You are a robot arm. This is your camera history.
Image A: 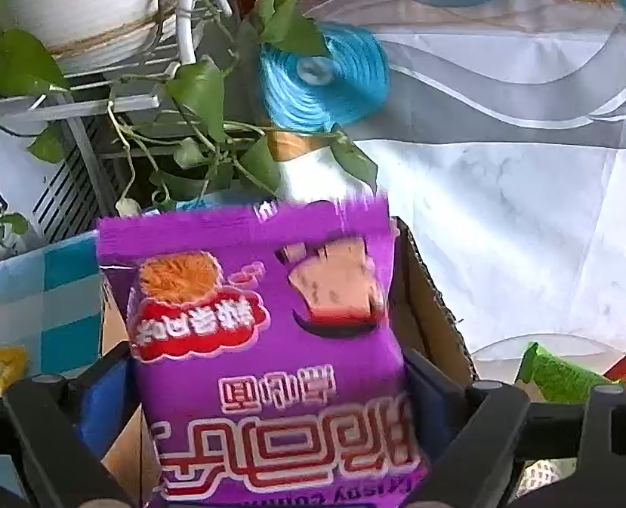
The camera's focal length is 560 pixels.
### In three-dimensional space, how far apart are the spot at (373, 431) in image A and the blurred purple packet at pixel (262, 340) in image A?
3.0 cm.

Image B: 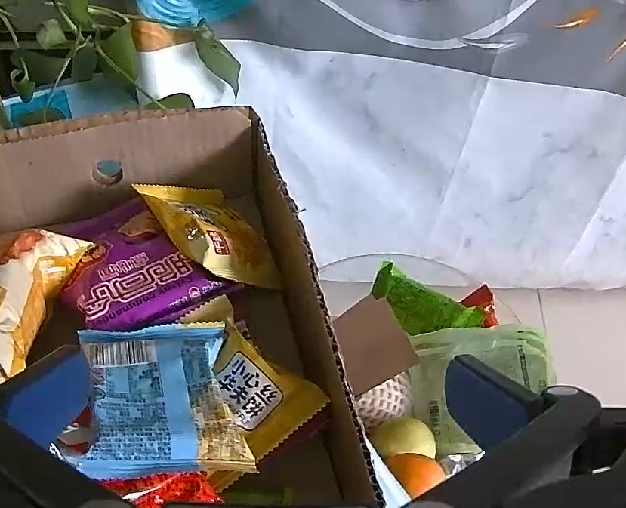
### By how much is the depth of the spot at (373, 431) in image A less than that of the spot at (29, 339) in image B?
10.7 cm.

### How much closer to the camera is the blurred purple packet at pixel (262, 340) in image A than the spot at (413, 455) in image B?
31.3 cm.

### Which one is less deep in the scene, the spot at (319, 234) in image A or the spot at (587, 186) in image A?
The spot at (319, 234) in image A.

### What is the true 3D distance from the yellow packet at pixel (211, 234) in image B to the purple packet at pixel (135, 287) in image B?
4.8 cm.

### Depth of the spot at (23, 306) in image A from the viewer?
45.1 cm.

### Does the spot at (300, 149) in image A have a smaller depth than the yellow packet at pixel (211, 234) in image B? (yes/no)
No.

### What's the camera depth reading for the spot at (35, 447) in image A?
6.7 cm.

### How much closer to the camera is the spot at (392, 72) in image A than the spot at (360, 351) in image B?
6.6 cm.

